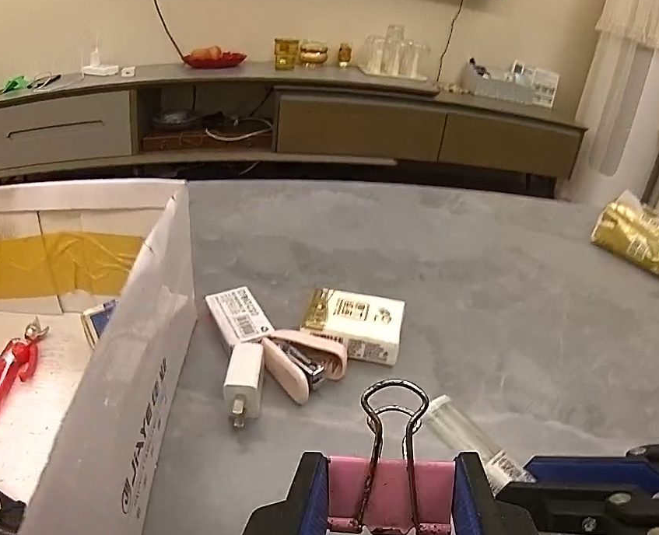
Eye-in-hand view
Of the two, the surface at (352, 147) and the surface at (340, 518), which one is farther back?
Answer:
The surface at (352, 147).
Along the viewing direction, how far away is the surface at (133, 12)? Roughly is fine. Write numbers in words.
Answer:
One hundred fifty-five centimetres.
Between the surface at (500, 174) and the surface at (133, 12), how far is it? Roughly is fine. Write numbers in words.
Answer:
One hundred fifty-nine centimetres.
